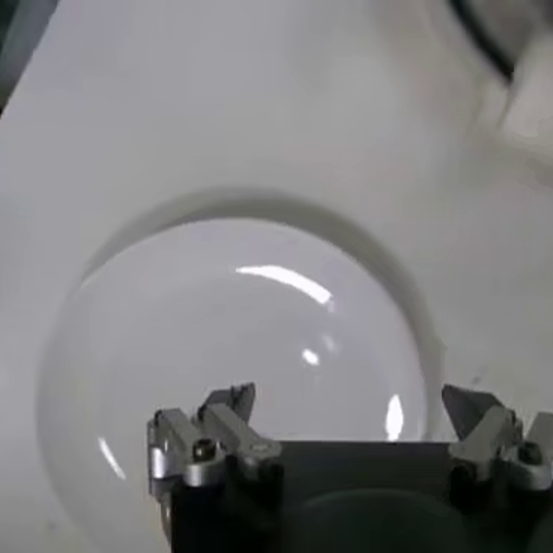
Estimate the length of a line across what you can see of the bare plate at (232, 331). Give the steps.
True size ≈ 30.7 cm
Edges: (39, 401), (396, 306)
Apparent size = √((396 − 39)² + (401 − 306)²) = 369 px
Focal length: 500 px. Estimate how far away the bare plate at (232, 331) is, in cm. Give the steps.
Depth = focal length × true size ÷ apparent size = 500 × 30.7 ÷ 369 = 41.6 cm
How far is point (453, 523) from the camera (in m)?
0.129
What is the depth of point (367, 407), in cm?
44.0
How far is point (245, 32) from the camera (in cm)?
39.6
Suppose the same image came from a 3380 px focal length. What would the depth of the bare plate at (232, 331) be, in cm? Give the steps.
Depth = focal length × true size ÷ apparent size = 3380 × 30.7 ÷ 369 = 281.2 cm
